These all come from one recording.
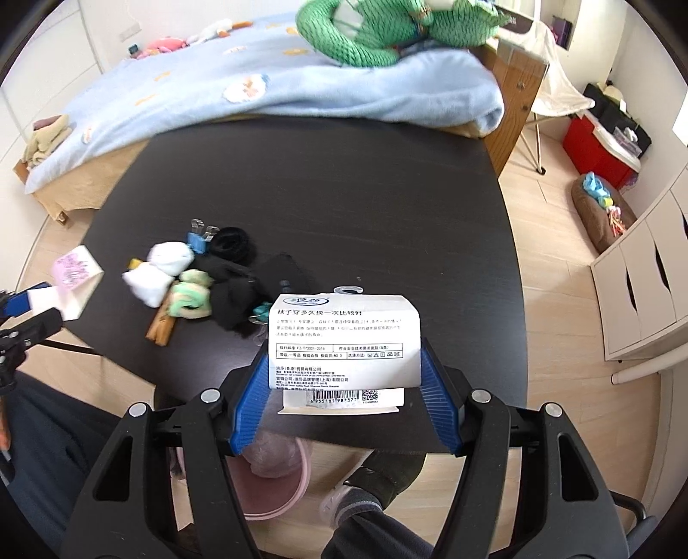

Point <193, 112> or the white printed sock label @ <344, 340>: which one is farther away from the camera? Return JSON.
{"result": "point <193, 112>"}
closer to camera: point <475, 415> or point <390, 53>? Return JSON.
{"result": "point <475, 415>"}
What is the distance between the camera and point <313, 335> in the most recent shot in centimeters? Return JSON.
{"result_cm": 10.6}
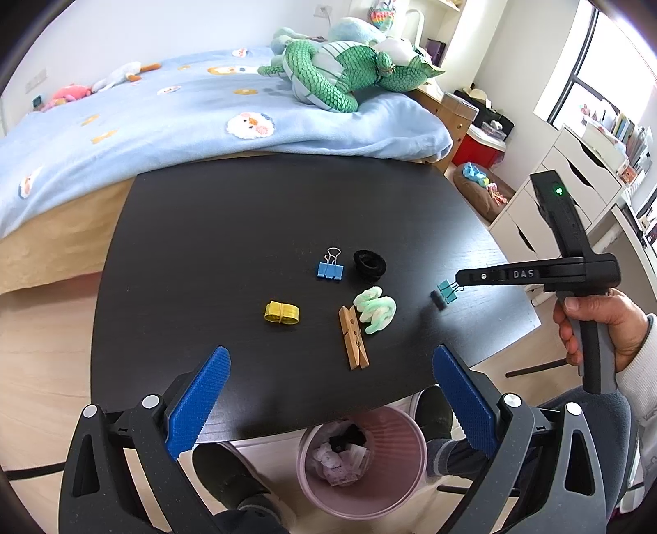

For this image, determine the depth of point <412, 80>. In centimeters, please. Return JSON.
{"result_cm": 44.1}
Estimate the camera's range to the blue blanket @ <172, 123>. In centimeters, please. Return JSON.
{"result_cm": 32.7}
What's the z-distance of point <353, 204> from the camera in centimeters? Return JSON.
{"result_cm": 34.6}
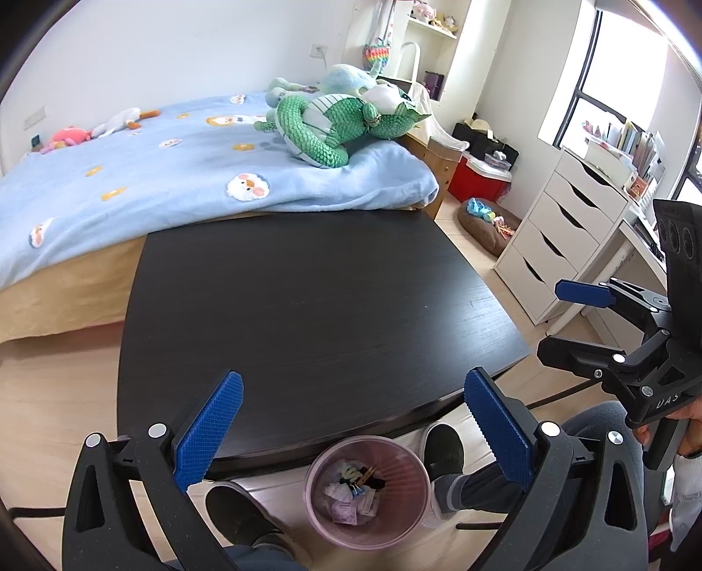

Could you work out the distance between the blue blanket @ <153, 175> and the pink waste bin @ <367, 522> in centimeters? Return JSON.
{"result_cm": 92.0}
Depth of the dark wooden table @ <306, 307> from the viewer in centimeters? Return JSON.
{"result_cm": 35.1}
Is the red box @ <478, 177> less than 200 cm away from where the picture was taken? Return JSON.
{"result": true}
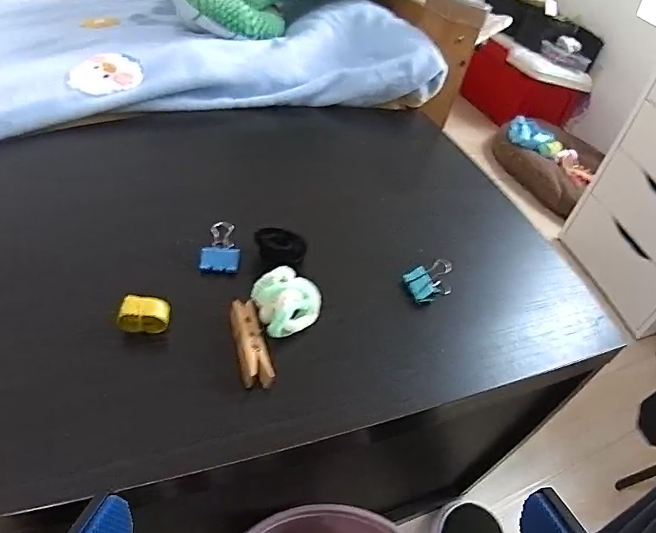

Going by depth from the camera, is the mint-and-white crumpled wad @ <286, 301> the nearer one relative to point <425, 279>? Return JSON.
{"result": true}
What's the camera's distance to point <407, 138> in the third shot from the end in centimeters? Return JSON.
{"result_cm": 42.3}
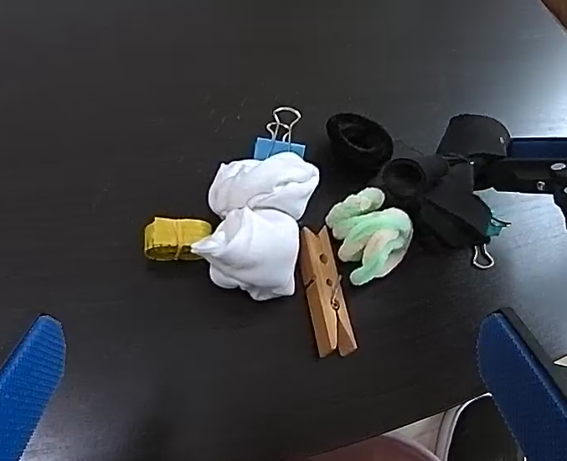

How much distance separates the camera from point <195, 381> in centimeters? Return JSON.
{"result_cm": 20.7}
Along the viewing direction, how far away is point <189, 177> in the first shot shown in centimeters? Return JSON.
{"result_cm": 29.1}
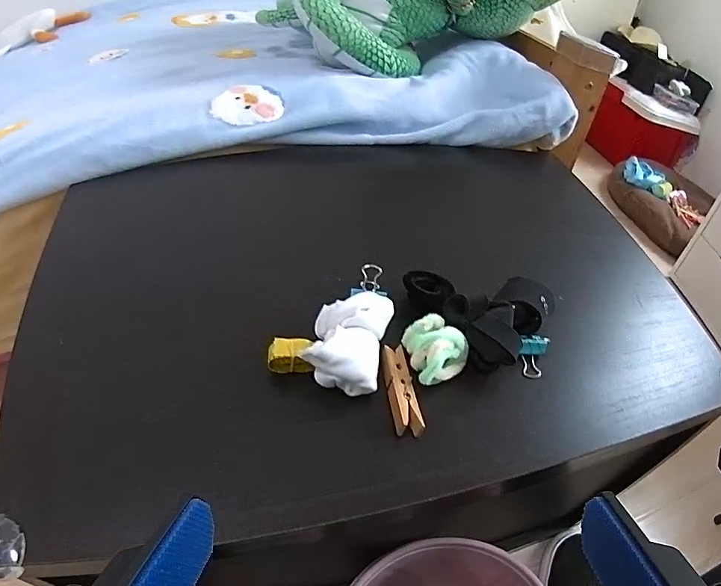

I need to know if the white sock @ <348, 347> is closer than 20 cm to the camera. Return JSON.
{"result": false}
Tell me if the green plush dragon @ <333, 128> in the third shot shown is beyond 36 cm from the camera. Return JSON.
{"result": true}
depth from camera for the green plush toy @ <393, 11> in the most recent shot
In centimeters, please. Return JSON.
{"result_cm": 53.1}
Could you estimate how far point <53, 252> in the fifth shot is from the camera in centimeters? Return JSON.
{"result_cm": 21.8}
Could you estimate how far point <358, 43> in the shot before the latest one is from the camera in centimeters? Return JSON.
{"result_cm": 32.6}
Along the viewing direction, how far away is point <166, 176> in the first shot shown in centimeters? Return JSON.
{"result_cm": 29.9}
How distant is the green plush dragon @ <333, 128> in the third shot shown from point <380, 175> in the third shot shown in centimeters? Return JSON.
{"result_cm": 15.5}
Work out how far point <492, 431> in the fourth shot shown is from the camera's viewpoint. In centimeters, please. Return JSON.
{"result_cm": 45.9}
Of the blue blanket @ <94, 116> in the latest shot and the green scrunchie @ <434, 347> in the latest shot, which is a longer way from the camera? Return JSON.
{"result": "blue blanket"}
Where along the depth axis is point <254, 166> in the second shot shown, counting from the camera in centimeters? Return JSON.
{"result_cm": 35.7}
